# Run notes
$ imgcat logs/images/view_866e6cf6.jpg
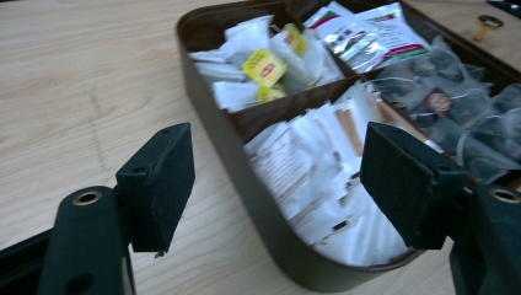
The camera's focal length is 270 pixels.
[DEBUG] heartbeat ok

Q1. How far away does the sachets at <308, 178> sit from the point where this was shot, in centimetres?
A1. Approximately 17.5 cm.

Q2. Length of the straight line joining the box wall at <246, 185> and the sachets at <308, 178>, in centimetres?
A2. Approximately 4.0 cm.

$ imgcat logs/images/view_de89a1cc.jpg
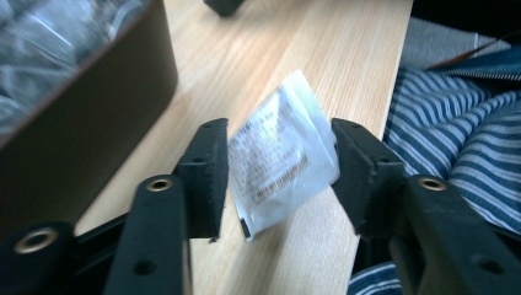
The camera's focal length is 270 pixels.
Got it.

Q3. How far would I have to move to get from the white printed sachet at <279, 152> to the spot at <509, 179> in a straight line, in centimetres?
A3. Approximately 15.3 cm.

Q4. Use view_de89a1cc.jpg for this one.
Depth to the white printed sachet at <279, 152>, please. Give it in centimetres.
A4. Approximately 12.0 cm.

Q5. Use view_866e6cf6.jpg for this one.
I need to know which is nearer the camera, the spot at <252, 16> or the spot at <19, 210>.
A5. The spot at <19, 210>.

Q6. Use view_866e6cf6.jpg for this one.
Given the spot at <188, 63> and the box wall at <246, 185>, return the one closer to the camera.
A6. The box wall at <246, 185>.

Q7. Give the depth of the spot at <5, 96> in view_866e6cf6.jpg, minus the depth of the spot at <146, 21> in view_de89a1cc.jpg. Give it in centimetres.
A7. 13.1 cm.

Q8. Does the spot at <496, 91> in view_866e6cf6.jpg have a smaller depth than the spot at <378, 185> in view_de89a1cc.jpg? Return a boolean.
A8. False

